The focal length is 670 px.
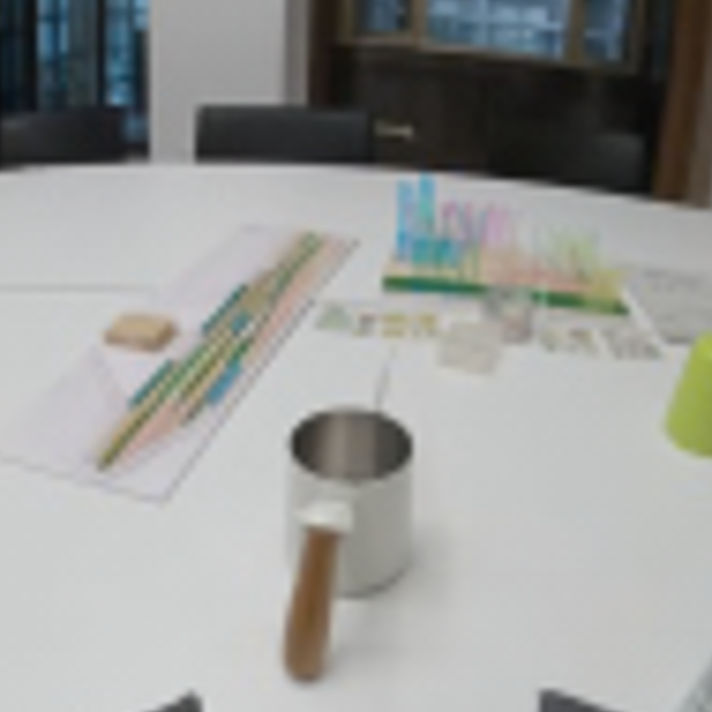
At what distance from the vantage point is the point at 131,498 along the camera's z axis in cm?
44.0

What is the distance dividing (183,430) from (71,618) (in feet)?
0.654

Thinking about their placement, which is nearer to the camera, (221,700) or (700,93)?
(221,700)

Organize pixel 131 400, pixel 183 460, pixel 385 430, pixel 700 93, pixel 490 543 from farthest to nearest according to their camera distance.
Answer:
1. pixel 700 93
2. pixel 131 400
3. pixel 183 460
4. pixel 490 543
5. pixel 385 430

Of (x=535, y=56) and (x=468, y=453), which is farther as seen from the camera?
(x=535, y=56)

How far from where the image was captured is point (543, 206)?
1217 millimetres

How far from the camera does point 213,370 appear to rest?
59.9cm

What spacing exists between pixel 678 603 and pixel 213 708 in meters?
0.293

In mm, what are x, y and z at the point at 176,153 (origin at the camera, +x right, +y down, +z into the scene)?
(-808, -923, 2792)

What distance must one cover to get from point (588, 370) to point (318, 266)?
0.375 m

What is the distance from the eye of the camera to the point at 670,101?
155.27 inches

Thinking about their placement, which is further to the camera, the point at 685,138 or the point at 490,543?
the point at 685,138

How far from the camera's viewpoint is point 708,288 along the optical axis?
0.862 m

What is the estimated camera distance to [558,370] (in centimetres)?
63.3

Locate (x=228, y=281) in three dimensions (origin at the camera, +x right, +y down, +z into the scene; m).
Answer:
(-0.156, -0.093, 0.790)

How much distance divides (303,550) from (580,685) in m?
0.175

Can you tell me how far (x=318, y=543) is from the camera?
29.9cm

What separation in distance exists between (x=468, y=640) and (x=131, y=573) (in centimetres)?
21.0

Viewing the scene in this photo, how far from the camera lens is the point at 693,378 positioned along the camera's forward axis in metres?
0.505

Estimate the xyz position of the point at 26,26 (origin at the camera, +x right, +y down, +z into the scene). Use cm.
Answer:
(-276.3, -283.9, 450.8)

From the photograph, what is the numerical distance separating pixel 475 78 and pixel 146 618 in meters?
4.942

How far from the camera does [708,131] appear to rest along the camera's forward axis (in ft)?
12.531

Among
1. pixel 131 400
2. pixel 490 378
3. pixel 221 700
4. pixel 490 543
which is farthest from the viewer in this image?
pixel 490 378
